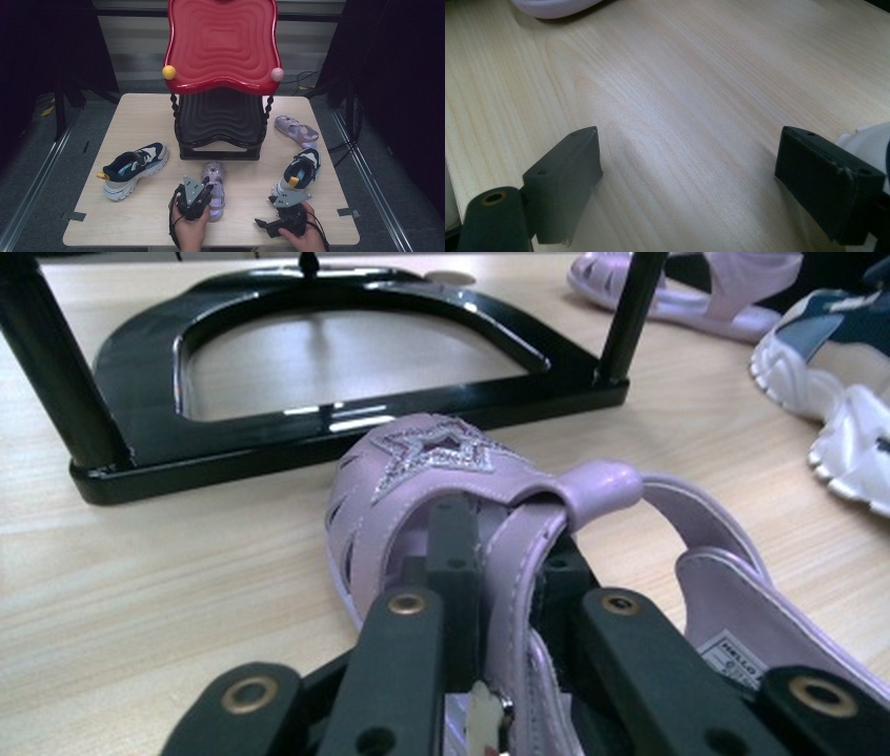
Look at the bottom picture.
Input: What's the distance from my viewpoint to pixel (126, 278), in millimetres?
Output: I'd estimate 346 mm.
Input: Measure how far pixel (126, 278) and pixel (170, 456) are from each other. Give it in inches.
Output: About 10.5 in, straight-line.
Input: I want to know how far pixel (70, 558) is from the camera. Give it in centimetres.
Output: Pixel (70, 558) sits about 15.2 cm away.
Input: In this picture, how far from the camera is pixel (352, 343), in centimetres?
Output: Maybe 29.6 cm.
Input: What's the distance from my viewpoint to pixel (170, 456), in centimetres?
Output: Estimated at 17.6 cm.
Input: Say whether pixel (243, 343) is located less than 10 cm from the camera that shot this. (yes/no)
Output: No
